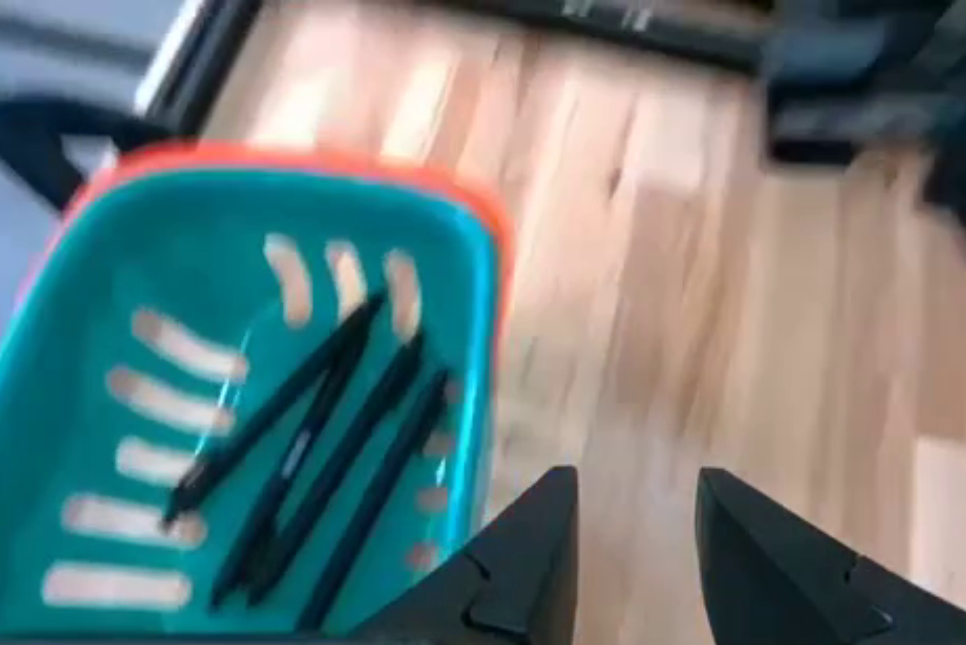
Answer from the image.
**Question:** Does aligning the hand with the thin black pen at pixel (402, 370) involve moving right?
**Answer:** No

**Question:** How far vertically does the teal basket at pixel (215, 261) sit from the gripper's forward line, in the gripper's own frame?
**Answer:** Up 0.2 inches

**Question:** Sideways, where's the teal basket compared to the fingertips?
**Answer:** Left 6.8 inches

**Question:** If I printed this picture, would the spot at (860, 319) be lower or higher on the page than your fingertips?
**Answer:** Higher

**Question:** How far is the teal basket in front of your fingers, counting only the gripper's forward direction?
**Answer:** 7.9 inches

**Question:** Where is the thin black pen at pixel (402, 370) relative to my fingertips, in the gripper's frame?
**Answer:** Left 3.9 inches, then down 2.0 inches, then forward 8.4 inches

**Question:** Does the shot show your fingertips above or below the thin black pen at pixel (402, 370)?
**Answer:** Below

